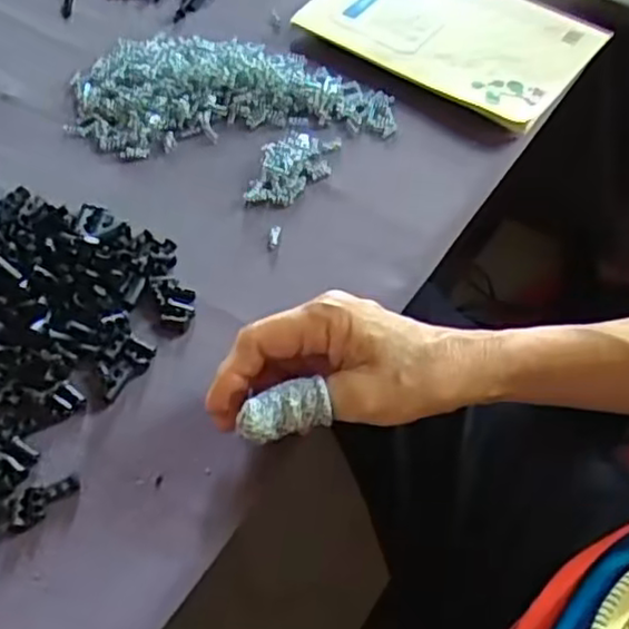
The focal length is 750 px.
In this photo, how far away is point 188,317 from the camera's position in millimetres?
436

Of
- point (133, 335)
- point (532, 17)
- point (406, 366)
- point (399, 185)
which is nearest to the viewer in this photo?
point (406, 366)

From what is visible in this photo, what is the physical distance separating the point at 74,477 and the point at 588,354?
26.0 centimetres

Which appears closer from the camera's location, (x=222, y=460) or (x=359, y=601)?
(x=222, y=460)

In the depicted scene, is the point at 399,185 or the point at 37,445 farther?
the point at 399,185

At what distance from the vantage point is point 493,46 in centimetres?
53.8

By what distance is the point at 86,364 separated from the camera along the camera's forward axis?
1.386ft

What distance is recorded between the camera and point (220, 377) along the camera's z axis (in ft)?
1.172

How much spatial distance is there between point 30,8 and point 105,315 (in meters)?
0.336

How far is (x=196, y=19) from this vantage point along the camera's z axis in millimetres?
605

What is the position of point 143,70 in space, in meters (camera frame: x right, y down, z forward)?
(-0.122, -0.174, 0.540)

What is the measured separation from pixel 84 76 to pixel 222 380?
31.3 centimetres

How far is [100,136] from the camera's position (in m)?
0.524

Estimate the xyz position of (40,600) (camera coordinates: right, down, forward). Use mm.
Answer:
(-120, 126, 358)

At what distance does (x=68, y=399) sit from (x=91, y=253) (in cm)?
8.9

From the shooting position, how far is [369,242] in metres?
0.464

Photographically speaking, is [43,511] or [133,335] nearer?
[43,511]

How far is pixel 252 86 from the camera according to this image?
53.0cm

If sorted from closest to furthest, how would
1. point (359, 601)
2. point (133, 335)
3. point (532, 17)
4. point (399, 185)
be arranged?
point (133, 335) → point (399, 185) → point (532, 17) → point (359, 601)

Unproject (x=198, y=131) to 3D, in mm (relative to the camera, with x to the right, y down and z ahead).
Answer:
(-80, -127, 524)

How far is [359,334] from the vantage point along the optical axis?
34.7 cm

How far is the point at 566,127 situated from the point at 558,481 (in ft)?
1.102
